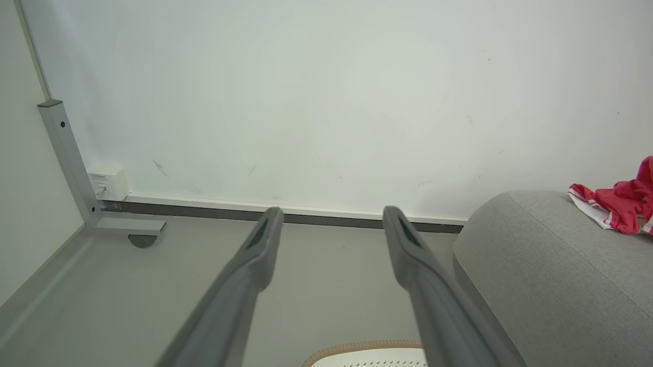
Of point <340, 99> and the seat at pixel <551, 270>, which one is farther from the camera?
Point <340, 99>.
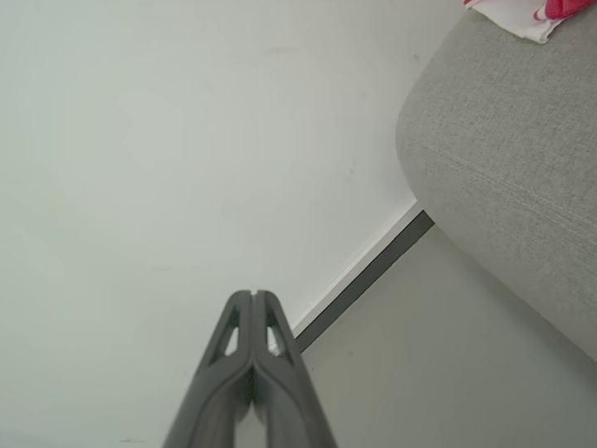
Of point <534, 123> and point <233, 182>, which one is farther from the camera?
Point <233, 182>.
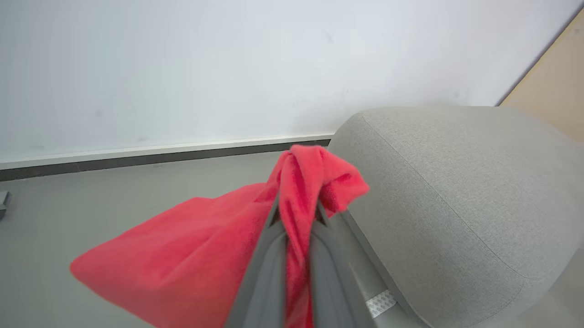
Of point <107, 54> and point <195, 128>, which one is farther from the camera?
Point <195, 128>.
